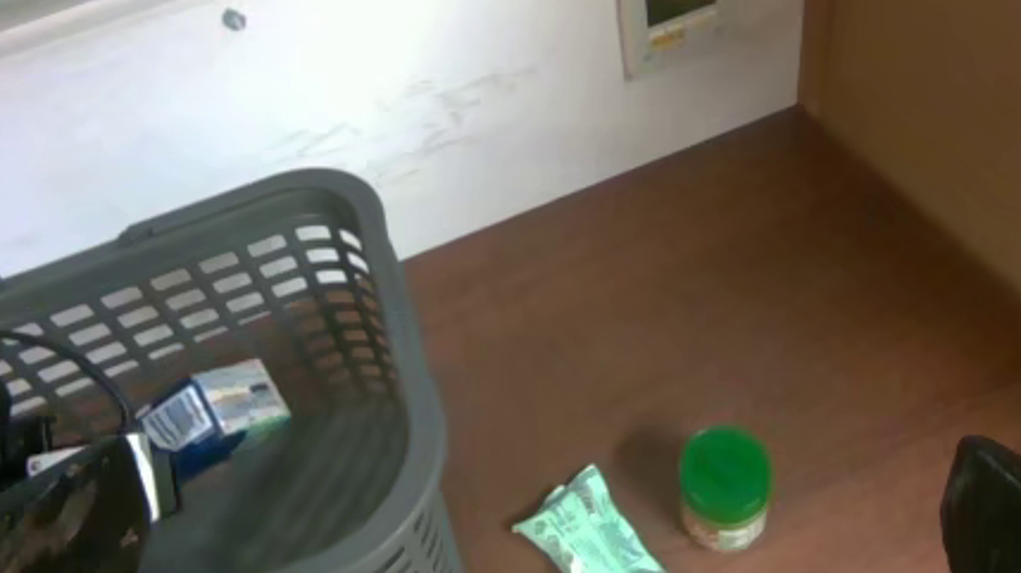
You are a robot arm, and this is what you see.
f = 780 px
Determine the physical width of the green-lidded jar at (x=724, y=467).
Best guess: 0.062 m.
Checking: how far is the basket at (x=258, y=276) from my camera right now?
Close to 0.591 m.
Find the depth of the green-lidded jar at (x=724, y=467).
0.557 m from the camera.
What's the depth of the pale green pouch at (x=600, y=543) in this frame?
About 0.589 m.
